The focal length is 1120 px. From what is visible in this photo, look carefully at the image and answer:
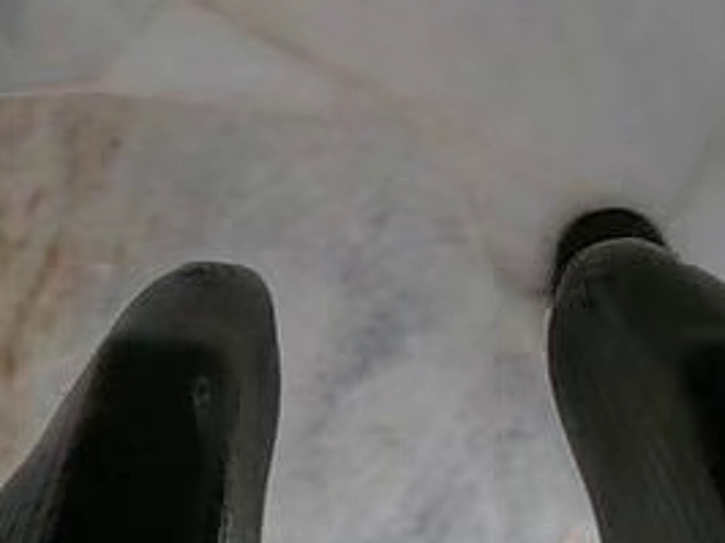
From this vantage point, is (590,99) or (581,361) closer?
(581,361)

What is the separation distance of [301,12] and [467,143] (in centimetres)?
13.4

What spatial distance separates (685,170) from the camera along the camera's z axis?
0.658 metres

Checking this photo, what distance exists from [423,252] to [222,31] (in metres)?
0.192

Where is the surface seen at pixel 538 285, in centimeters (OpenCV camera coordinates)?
(10.7, 0.8, 67.8)

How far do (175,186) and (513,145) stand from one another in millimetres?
219

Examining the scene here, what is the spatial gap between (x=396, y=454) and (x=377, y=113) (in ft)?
0.704

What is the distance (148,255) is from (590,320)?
0.648 m

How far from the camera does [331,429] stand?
0.707 m

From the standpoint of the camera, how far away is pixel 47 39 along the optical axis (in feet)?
2.365

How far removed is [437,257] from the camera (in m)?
0.687

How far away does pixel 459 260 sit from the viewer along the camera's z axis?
0.685 m

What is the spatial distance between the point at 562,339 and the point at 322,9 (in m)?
0.613

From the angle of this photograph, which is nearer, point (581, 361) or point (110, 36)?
point (581, 361)

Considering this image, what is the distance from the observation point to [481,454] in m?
0.692

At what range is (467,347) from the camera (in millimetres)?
688

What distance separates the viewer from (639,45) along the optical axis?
65.8 centimetres

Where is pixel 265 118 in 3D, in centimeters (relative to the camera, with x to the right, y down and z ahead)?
(-6.2, -9.7, 70.0)

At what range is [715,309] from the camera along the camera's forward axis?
0.081 meters

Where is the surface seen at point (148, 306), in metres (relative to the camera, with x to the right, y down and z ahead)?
(-0.017, 0.003, 0.087)

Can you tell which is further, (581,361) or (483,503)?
(483,503)
